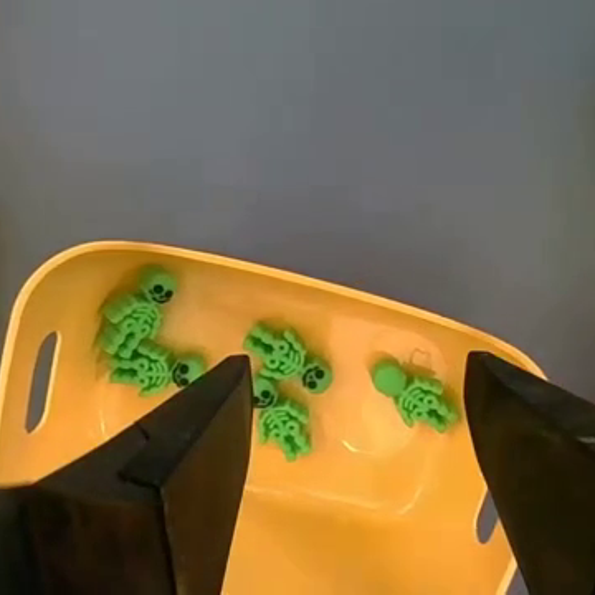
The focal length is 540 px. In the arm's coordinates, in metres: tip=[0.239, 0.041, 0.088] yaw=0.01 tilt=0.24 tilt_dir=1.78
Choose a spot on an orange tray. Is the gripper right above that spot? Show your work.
Orange tray: pixel (359, 514)
Going straight down, the gripper lands at: (348, 315)
Error right in the image ≈ 0.005 m
Error up in the image ≈ -0.078 m
Image right, in the arm's axes = (cos(yaw), sin(yaw)) = (cos(0.01), sin(0.01)) = (1.000, 0.010)
Image up, in the arm's axes = (-sin(yaw), cos(yaw)) = (-0.010, 1.000)
Move = error right × image right + error up × image up = 0.005 × (1.000, 0.010) + (-0.078) × (-0.010, 1.000) = (0.006, -0.078) m
Target = tip + move = (0.239, 0.041) + (0.006, -0.078) = (0.245, -0.037) m
Length of the move = √(0.006² + (-0.078)²) = 0.078 m
Lined up (within 0.02 m)? 0.078 ≥ 0.02, so no
